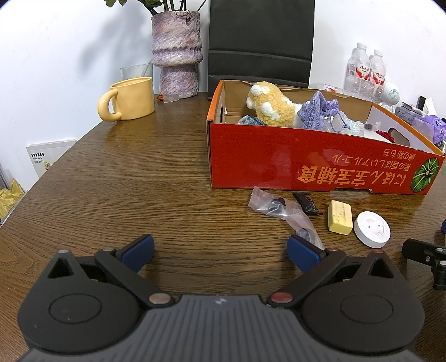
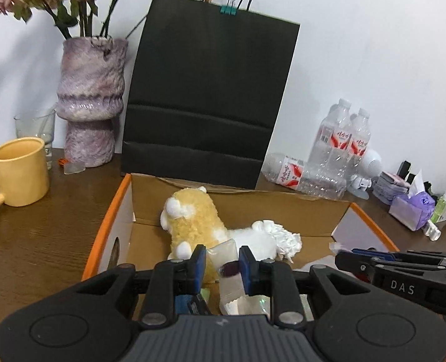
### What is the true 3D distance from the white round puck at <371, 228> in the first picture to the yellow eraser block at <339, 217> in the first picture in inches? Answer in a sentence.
That's roughly 1.4 inches.

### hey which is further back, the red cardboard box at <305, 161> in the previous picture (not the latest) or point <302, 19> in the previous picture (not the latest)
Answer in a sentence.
Point <302, 19> in the previous picture (not the latest) is further.

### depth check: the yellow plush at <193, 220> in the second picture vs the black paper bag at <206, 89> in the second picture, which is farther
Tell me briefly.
Probably the black paper bag.

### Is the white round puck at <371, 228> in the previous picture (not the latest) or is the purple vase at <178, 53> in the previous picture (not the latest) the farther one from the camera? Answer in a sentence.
The purple vase is the more distant one.

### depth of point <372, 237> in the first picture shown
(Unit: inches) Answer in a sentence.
Its depth is about 5.7 inches.

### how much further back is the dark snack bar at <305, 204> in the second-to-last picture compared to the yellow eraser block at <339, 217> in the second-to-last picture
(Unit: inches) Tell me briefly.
1.0 inches more distance.

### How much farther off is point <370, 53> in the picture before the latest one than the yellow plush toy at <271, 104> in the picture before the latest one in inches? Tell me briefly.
Close to 6.5 inches.

